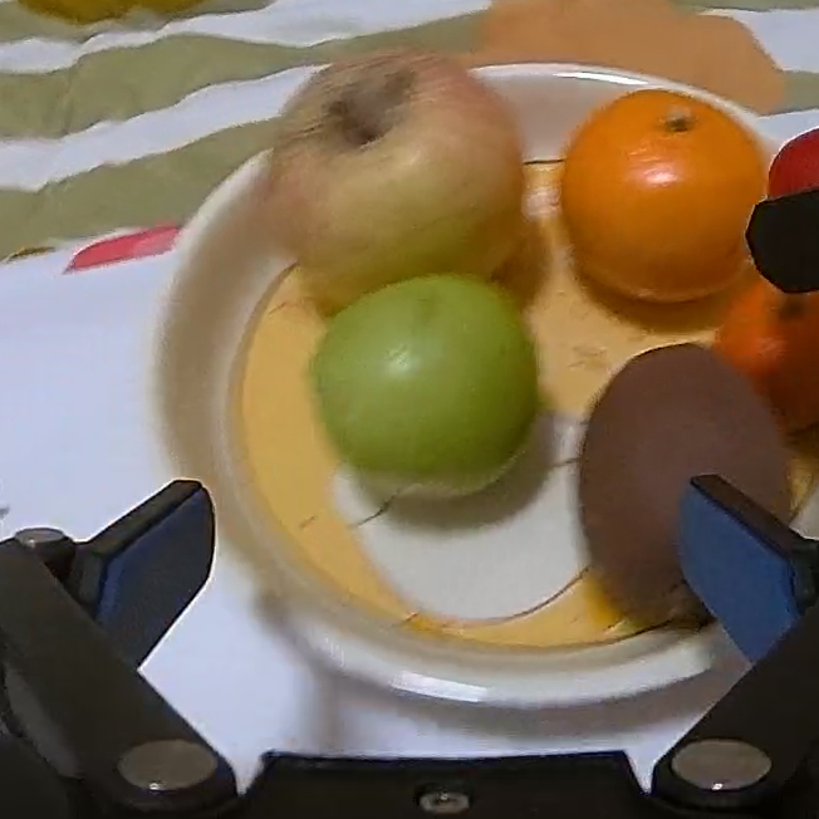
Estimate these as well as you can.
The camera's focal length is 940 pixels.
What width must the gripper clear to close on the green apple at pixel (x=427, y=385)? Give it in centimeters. 5.1 cm.
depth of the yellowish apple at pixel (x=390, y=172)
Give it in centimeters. 22.5 cm.
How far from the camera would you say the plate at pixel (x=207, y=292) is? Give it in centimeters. 25.5 cm.
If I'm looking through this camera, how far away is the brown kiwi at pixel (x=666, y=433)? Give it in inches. 7.0 in.
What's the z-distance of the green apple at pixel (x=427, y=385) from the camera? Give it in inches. 7.9 in.
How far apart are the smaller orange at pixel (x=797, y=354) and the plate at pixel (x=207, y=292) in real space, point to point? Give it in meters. 0.157 m.
